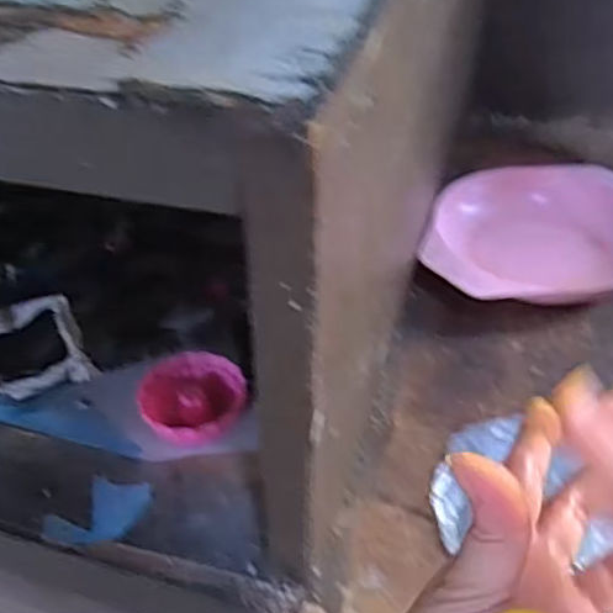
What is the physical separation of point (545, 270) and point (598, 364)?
0.246 ft

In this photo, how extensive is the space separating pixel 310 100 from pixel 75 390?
30.4 cm

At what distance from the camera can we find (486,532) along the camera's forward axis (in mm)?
223

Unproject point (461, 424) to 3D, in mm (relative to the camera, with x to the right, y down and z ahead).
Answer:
(89, 69, 425)

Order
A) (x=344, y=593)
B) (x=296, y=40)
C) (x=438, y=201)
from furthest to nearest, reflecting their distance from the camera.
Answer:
(x=438, y=201)
(x=344, y=593)
(x=296, y=40)

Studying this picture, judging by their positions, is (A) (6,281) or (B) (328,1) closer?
(B) (328,1)

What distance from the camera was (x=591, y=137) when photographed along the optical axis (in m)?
0.672

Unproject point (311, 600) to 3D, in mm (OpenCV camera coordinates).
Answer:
(2, 139, 337)

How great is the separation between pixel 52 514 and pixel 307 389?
0.197 meters

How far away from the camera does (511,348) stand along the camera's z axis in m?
0.475

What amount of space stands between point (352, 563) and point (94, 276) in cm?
27.8

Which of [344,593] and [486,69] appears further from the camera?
[486,69]

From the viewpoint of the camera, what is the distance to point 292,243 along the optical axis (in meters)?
0.219

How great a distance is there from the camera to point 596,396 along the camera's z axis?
0.249 m

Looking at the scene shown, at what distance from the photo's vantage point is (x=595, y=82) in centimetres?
68.8

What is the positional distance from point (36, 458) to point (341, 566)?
185 mm

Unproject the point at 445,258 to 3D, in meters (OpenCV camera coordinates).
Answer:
(0.093, -0.032, 0.503)

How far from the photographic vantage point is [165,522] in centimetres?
37.3

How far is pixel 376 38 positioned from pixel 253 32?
0.131ft

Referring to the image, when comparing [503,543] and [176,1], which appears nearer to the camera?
[503,543]

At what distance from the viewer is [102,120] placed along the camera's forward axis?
0.689 feet

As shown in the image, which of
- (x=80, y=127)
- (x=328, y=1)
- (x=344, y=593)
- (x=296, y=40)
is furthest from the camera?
(x=344, y=593)

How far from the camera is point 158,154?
212 millimetres
